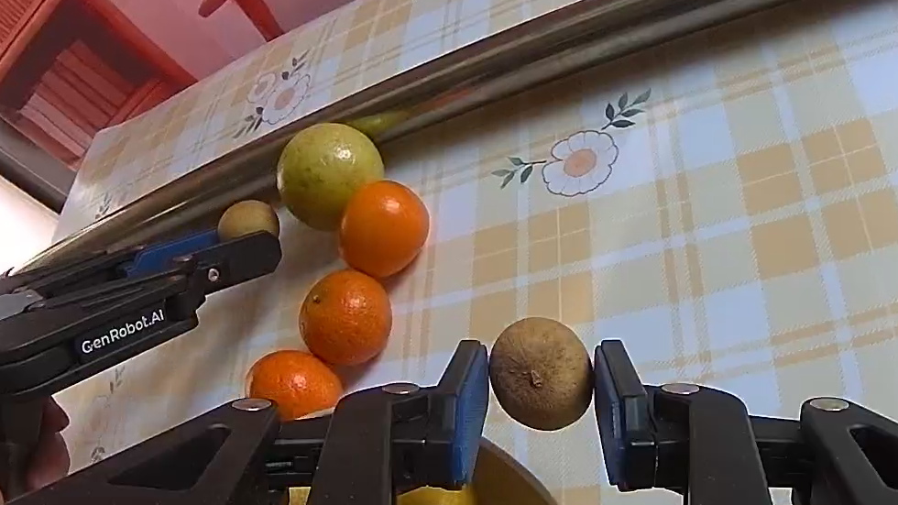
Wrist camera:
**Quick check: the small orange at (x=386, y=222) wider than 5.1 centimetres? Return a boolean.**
false

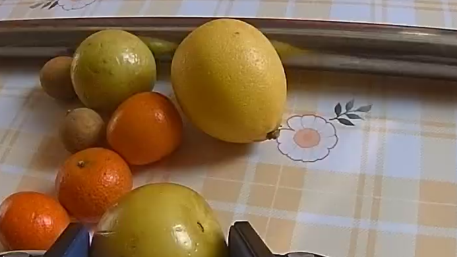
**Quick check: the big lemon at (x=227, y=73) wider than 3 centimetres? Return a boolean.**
true

